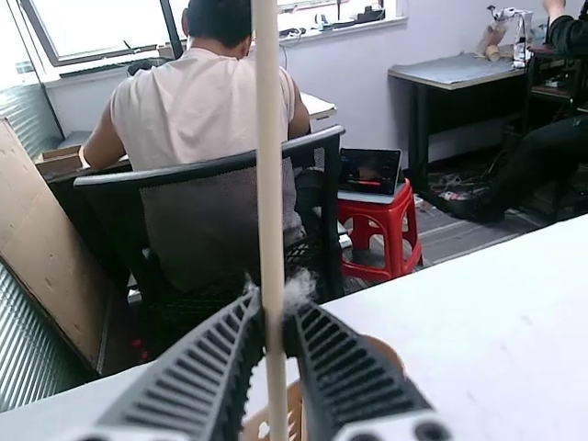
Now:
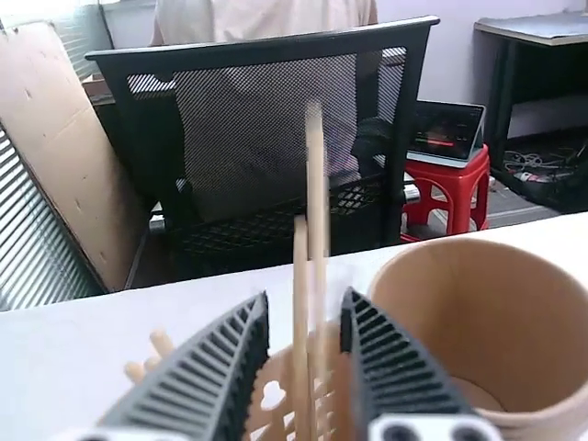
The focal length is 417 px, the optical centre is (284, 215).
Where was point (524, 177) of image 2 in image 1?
[447, 196]
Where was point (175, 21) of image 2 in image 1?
[131, 124]
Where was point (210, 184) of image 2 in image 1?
[178, 258]
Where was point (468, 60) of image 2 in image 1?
[385, 100]
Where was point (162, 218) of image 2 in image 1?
[138, 292]
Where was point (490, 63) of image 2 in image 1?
[404, 101]
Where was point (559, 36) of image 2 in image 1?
[456, 81]
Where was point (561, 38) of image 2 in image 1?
[458, 83]
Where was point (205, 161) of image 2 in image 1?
[171, 241]
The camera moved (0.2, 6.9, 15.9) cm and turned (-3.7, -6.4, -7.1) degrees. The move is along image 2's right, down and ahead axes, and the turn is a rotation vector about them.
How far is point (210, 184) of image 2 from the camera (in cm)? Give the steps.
In image 1: (178, 258)
Lens distortion: small
Without the rotation = (178, 258) rotated by (3.7, 6.4, 7.1) degrees = (224, 220)
Disparity in y = 220 - 184 = 36 px
Pixels from centre = 220 - 215 = 5 px
Depth = (focal length · move down - pixels from centre · move ahead) / disparity = (417 · 6.9 - 5 · 15.9) / 36 = (2877.3 - 79.5) / 36 = 2797.8 / 36 = 77.7 cm
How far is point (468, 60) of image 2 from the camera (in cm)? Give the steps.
In image 1: (385, 100)
Lens distortion: small
Without the rotation = (385, 100) rotated by (3.7, 6.4, 7.1) degrees = (455, 83)
Disparity in y = 83 - 60 = 23 px
Pixels from centre = 83 - 215 = -132 px
Depth = (focal length · move down - pixels from centre · move ahead) / disparity = (417 · 6.9 - (-132) · 15.9) / 23 = (2877.3 - (-2098.8)) / 23 = 4976.1 / 23 = 216.4 cm
